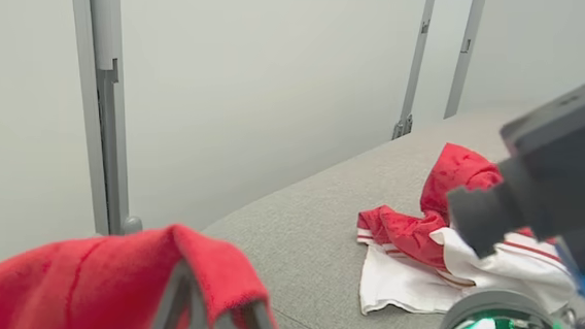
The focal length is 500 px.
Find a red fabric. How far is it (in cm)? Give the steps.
Location: (400, 231)
Edges: (397, 249), (461, 147)
Span in the image = sqrt((461 - 397)^2 + (249 - 147)^2) = 120 px
True span: about 11.4 cm
Depth = focal length * true span / span in the image = 500 * 11.4 / 120 = 47.5 cm
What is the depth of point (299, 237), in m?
0.572
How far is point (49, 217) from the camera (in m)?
0.724
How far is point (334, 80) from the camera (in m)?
1.183
